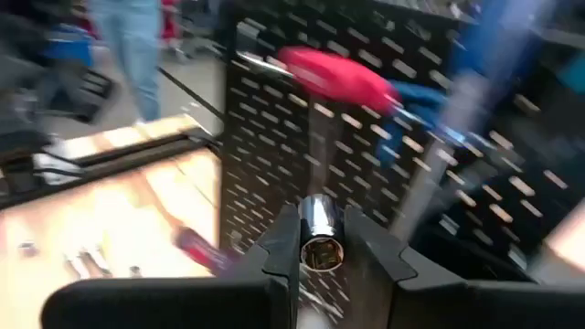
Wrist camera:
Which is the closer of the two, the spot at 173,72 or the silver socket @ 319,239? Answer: The silver socket @ 319,239.
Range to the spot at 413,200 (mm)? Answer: 199 mm.
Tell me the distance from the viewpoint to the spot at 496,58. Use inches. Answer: 6.1 in.
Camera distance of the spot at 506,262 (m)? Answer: 0.218 m.
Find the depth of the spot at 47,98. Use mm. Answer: 256 mm.
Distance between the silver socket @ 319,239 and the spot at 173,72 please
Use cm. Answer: 359.2 cm.
